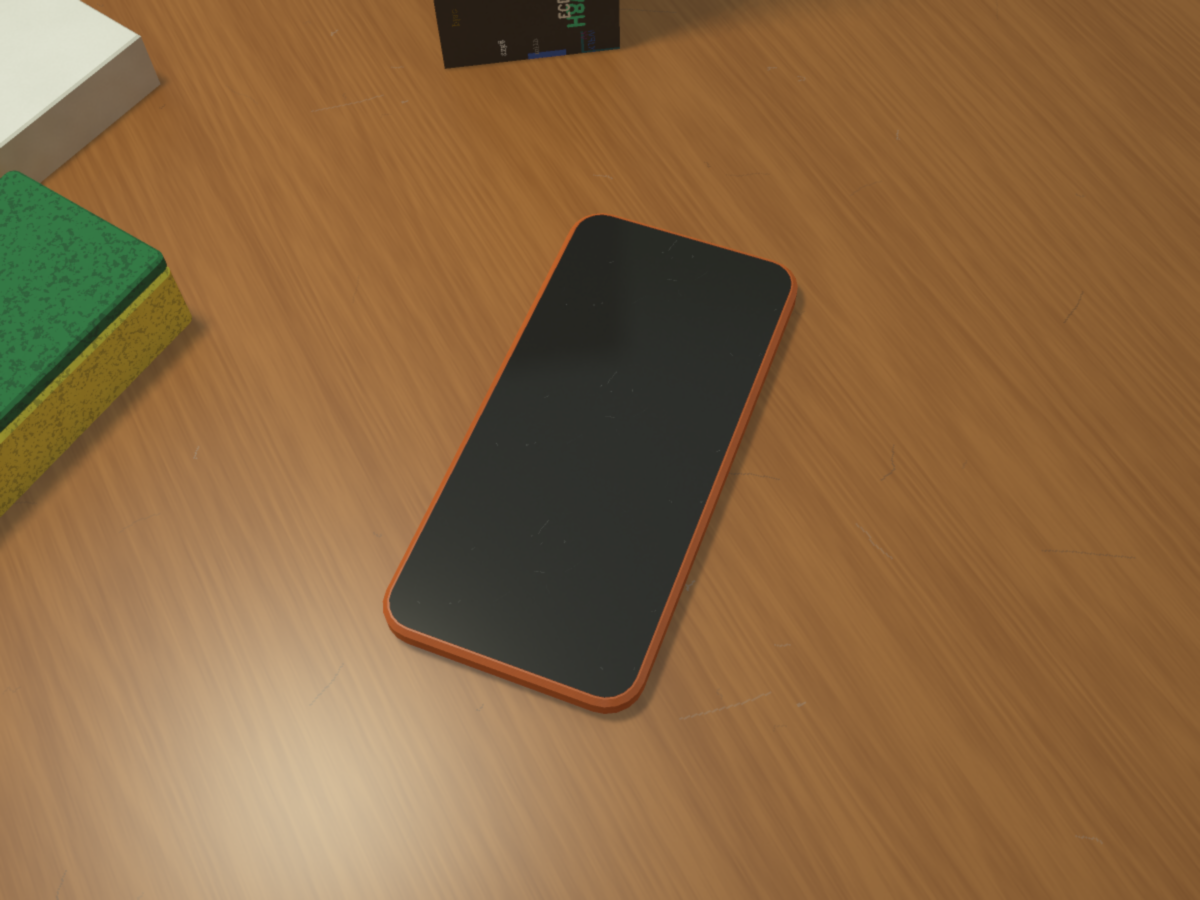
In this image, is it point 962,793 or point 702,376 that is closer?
point 962,793

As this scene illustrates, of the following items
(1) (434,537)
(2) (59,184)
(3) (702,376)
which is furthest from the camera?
(2) (59,184)

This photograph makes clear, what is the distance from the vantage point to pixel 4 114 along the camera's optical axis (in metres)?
0.436

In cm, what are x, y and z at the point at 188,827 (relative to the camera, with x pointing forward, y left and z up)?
(34.1, 10.3, -9.5)

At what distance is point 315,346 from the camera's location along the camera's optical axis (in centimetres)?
41.5

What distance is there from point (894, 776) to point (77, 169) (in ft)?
1.062

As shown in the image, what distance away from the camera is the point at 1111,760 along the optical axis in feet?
1.128

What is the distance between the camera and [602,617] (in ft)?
1.175

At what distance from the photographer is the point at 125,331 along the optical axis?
394 millimetres

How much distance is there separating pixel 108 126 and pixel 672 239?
0.199 metres

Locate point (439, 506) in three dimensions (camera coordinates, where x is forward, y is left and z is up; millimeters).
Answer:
(376, 44, -16)

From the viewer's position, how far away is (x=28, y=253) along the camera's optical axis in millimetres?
394

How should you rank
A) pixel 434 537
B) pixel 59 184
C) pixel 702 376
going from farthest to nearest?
pixel 59 184
pixel 702 376
pixel 434 537

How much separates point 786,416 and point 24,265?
0.736 feet

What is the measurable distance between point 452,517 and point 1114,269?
8.60 inches

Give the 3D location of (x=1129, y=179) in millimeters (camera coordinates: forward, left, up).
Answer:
(440, -171, 87)

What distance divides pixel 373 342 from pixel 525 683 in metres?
0.122

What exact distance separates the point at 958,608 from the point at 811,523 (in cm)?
4.6

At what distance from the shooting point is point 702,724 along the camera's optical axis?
1.153ft

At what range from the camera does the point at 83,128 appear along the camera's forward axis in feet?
1.488

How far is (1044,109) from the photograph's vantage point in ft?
1.498

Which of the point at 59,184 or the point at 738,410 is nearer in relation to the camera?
the point at 738,410

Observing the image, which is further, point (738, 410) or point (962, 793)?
point (738, 410)
